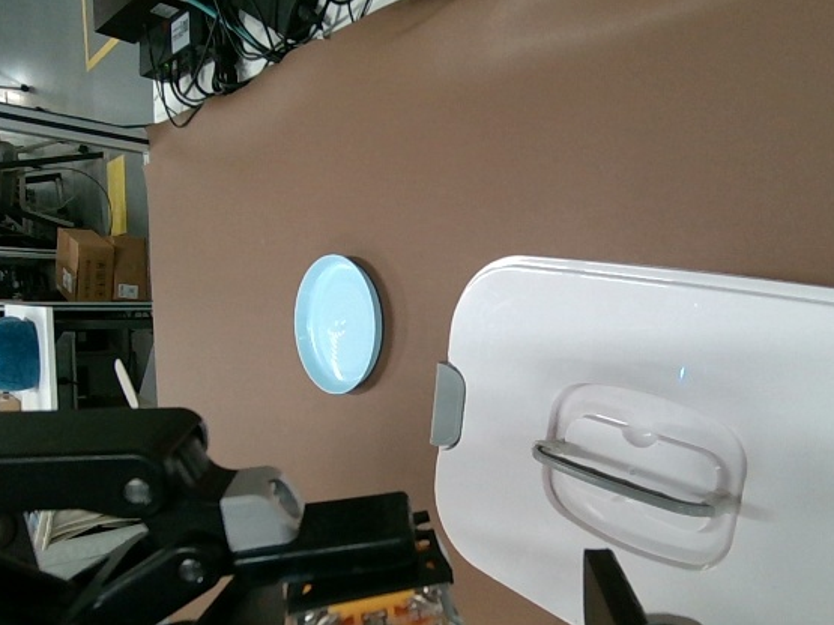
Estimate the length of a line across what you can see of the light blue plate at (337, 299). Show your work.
Physical size ≈ 18.0 cm
Edge pixels: (338, 256), (338, 392)
Apparent size = 392 − 256 = 136 px
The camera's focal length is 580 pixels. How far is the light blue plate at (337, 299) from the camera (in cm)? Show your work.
Depth = focal length × physical size ÷ apparent size = 580 × 18.0 ÷ 136 = 76.8 cm
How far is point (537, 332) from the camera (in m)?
0.387
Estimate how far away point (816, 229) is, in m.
0.408
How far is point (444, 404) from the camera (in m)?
0.441
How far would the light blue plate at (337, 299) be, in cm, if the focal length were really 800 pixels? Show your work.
Depth = focal length × physical size ÷ apparent size = 800 × 18.0 ÷ 136 = 105.9 cm
